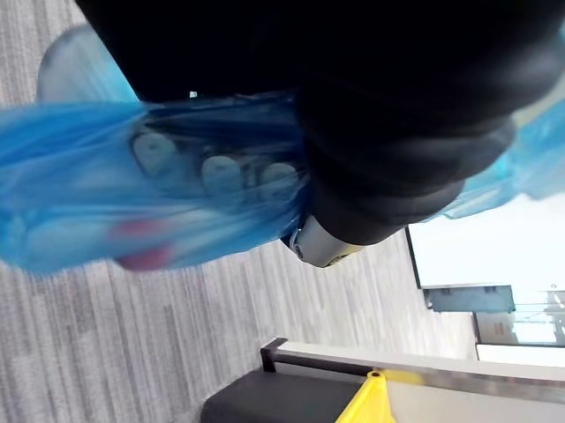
Which of the spot at <381, 183> and the spot at <202, 171> is the camera farther from?
The spot at <202, 171>.
Tell me the distance between the spot at <56, 255> and the blue bag near <105, 202>. [inches]
Somewhere around 1.2 inches.
Which is nearer to us in this shot, the spot at <487, 180> or the spot at <56, 255>?
The spot at <56, 255> is closer to the camera.
What distance is there between the spot at <65, 181> and the spot at <199, 409>, in inches?
It comes to 33.8 inches.
Measure how far the spot at <202, 171> and the spot at <487, 180> are from each other. [inches]
Looks like 6.2 inches.
Please report the distance between the lens and the blue bag near <105, 202>. [inches]
Somewhere near 3.4 inches.
distance from camera to the spot at <199, 409>, in inches?
Maybe 28.7 inches.
Which is closer: the spot at <65, 181>, the spot at <220, 375>?
The spot at <65, 181>.
